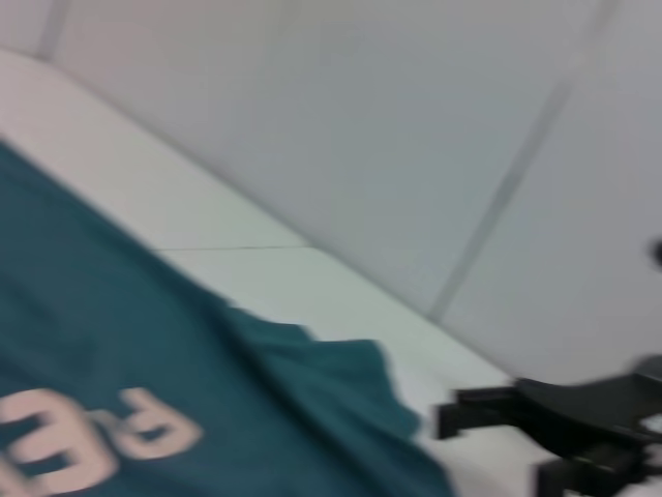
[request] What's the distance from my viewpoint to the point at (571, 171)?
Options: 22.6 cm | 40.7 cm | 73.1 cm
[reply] 73.1 cm
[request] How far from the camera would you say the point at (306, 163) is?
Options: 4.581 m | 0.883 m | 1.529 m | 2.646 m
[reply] 0.883 m
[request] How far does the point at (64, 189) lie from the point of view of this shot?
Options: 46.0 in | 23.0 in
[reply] 23.0 in
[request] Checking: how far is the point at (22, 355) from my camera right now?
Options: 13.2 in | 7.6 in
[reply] 13.2 in
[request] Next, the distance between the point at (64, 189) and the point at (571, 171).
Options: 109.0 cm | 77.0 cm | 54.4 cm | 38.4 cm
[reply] 54.4 cm
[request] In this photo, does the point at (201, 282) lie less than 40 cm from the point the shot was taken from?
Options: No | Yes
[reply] No
